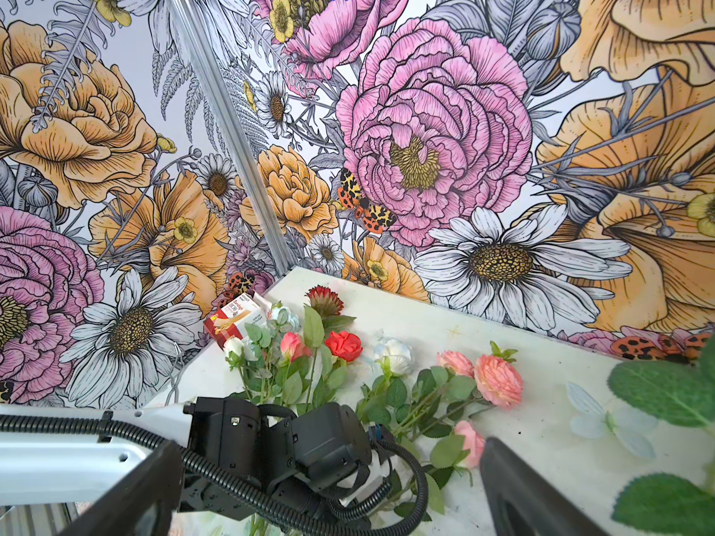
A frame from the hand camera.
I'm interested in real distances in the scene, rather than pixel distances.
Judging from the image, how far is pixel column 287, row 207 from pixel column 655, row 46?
~0.701m
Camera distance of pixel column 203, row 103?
~0.680m
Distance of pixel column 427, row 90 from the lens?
~0.486m
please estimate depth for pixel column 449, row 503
~0.410m
